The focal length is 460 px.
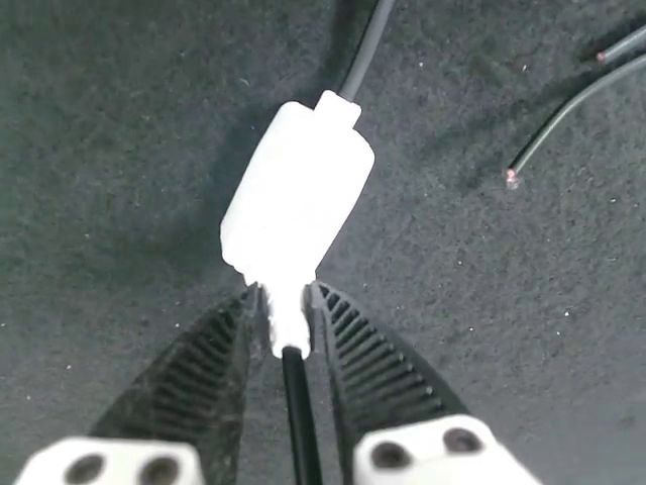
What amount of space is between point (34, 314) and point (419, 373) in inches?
4.95

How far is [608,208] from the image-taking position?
173 millimetres

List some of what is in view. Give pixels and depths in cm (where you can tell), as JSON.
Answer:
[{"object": "held plug", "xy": [285, 327], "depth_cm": 12.1}, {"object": "black cord", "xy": [295, 405]}]

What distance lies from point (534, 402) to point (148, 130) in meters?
0.216

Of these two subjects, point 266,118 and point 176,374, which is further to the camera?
point 266,118

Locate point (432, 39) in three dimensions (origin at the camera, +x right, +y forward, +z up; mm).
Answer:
(33, 131, 56)

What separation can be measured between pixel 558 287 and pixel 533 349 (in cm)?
3.5

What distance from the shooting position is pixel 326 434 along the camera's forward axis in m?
0.210

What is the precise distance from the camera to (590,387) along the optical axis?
0.759ft

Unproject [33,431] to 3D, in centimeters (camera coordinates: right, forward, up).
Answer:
(-10.9, 17.5, -7.5)

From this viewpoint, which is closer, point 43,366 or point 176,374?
point 176,374

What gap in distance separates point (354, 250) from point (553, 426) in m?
0.168

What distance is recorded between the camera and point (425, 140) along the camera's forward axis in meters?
0.146

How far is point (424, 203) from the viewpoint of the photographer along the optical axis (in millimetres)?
157

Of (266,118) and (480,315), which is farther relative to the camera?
(480,315)

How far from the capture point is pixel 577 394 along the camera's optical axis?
232 mm

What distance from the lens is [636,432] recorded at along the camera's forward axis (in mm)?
265

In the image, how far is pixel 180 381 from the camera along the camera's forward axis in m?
0.092
